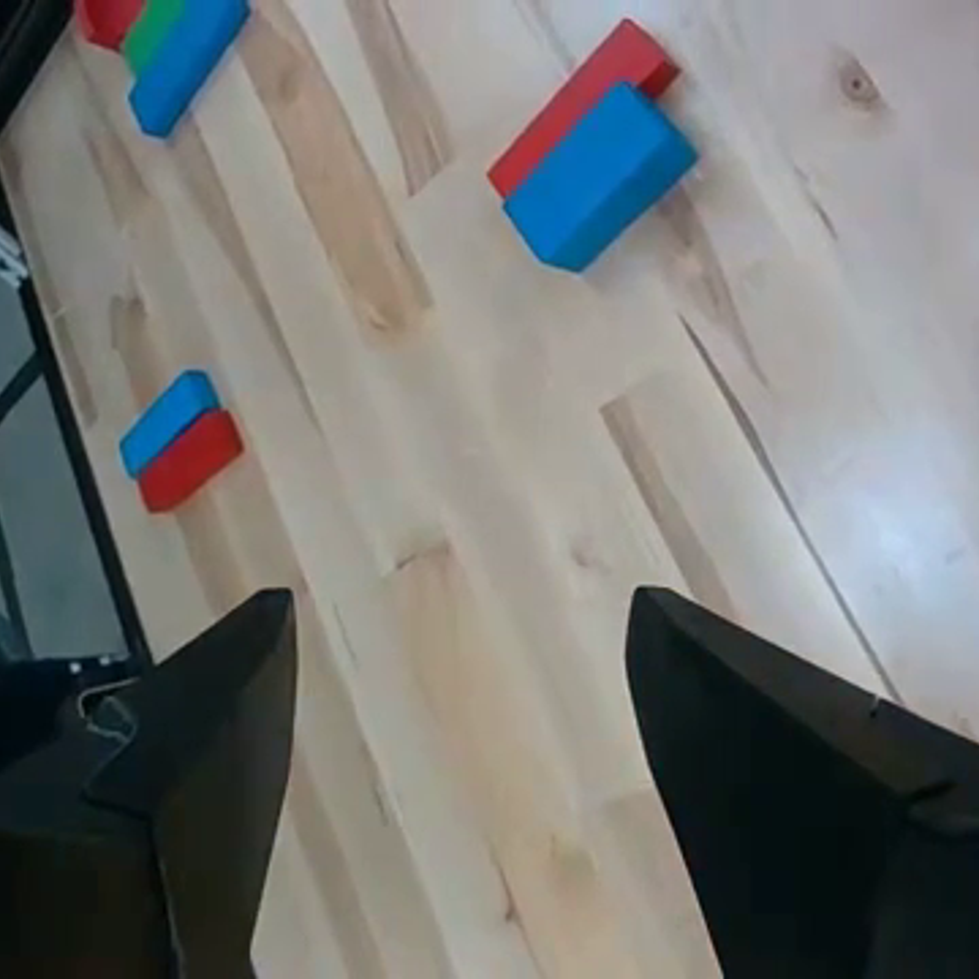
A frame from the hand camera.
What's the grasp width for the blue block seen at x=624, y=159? 0.04 m
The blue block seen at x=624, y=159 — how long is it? 0.06 m
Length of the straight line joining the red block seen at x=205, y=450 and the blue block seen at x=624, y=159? 0.27 m
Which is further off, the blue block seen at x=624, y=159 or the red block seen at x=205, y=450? the red block
